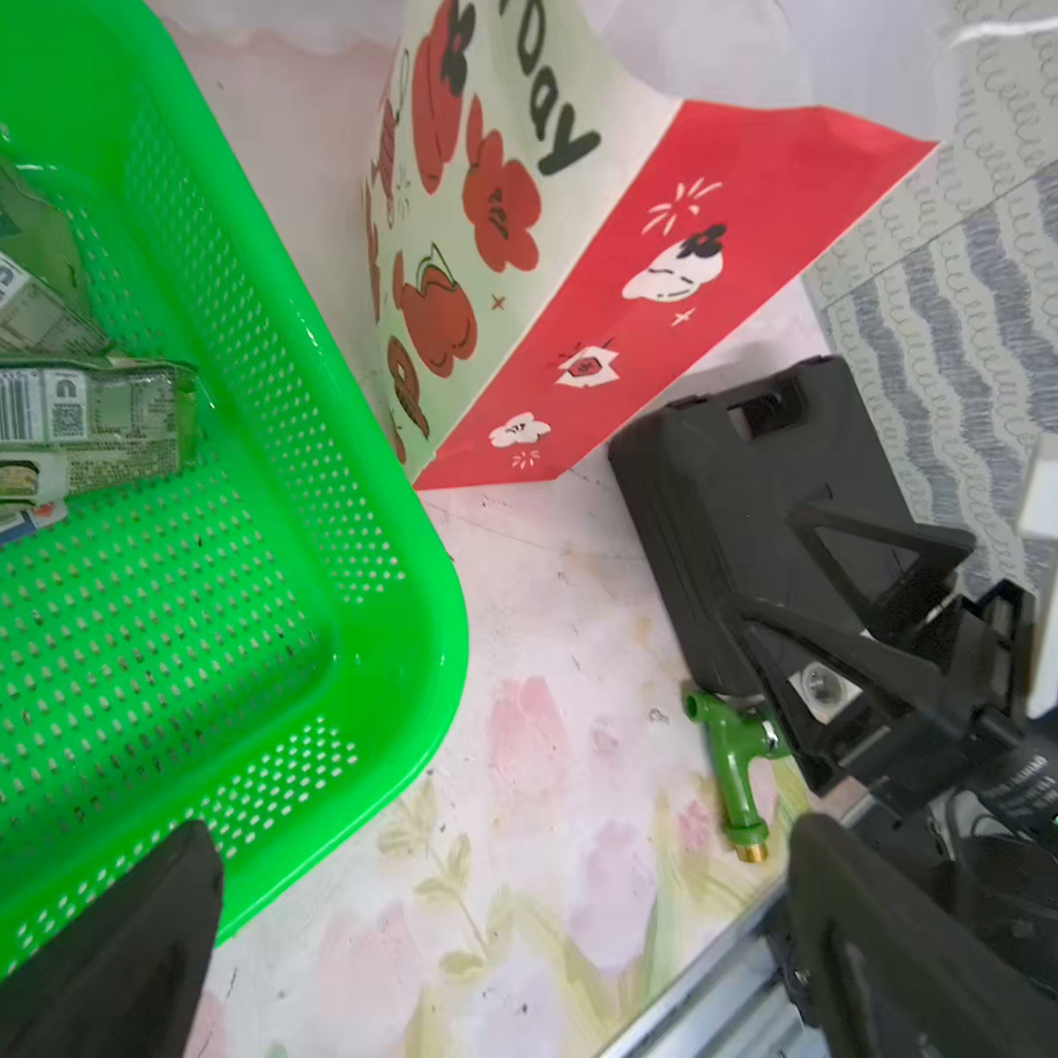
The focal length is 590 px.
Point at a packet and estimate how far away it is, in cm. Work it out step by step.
Location: (7, 435)
Endpoints: (10, 354), (10, 518)
Apparent size = 518 − 354 = 164 px
Actual size ≈ 6.8 cm
Depth = focal length × actual size / apparent size = 590 × 6.8 / 164 = 24.5 cm
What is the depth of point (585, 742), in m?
0.380
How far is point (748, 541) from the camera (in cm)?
39.4
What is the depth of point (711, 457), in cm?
39.7
